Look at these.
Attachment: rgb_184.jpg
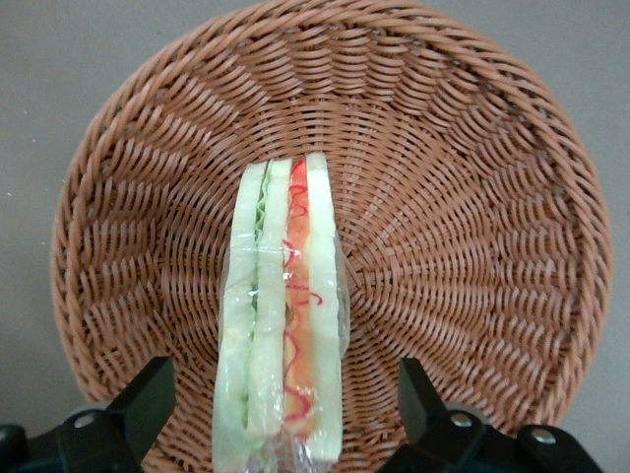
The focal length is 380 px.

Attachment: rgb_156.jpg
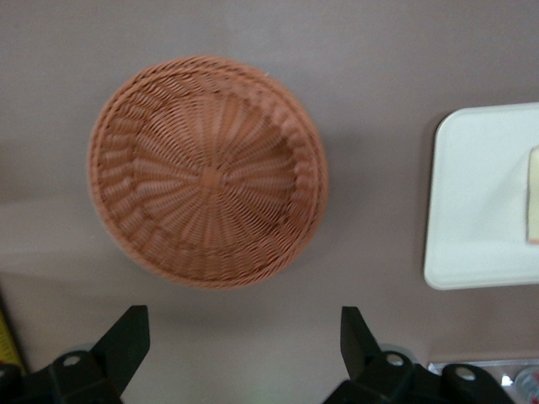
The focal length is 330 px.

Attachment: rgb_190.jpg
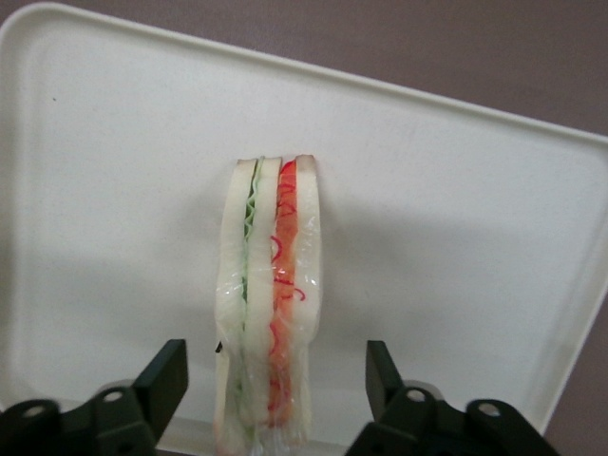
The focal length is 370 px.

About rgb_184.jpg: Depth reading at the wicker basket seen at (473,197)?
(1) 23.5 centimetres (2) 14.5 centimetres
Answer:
(1)
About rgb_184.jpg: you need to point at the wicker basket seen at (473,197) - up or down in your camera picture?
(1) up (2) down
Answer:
(1)
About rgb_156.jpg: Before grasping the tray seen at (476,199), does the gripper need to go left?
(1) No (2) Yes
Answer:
(1)
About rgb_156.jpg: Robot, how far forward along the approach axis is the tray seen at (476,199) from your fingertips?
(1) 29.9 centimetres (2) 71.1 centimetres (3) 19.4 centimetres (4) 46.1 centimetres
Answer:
(1)
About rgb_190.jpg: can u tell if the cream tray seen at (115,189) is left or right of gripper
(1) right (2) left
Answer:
(2)
